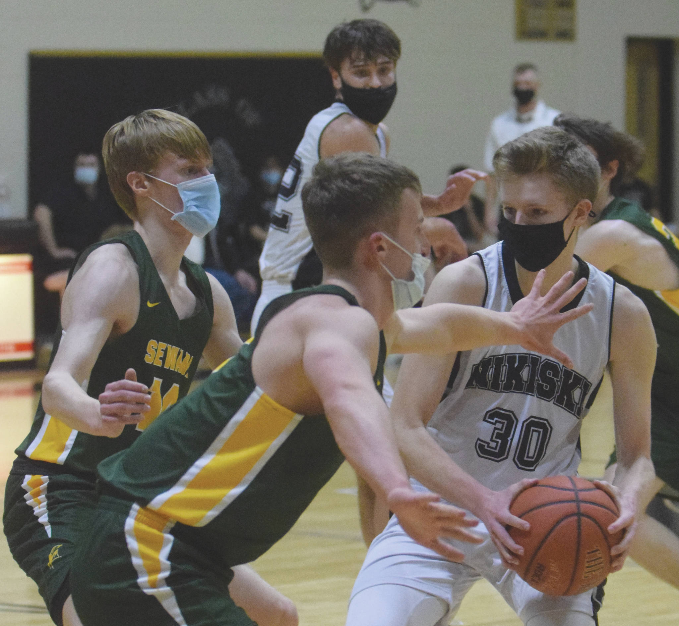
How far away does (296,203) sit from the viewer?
9031 millimetres

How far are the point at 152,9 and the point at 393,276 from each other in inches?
736

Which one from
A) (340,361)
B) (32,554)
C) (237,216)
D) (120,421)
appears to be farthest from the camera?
(237,216)

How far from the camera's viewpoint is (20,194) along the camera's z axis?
71.1 ft

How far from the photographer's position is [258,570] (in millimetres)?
8828

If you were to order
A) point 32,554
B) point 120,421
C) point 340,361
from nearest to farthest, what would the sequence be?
point 340,361
point 120,421
point 32,554

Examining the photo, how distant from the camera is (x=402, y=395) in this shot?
5.40 meters

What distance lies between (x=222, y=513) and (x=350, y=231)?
0.62 m

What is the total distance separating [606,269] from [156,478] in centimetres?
366

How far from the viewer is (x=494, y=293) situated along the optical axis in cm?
552

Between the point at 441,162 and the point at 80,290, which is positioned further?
the point at 441,162

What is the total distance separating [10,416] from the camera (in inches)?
589

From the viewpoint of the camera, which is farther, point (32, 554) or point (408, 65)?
point (408, 65)

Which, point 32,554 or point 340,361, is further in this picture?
point 32,554

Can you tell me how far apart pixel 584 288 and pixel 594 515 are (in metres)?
0.85

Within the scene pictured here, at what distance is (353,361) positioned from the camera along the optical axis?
3.67m

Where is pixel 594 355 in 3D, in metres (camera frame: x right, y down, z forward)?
(0.67, 0.11, 5.44)

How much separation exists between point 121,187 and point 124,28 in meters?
16.6

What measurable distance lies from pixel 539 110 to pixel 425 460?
651 inches

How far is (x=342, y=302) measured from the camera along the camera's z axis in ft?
12.9

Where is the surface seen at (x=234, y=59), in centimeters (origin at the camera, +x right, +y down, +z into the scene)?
(-118, -285, 2325)

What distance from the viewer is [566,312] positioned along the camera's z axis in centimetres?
482

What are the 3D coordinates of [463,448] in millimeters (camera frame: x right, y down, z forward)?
(328, 358, 5473)
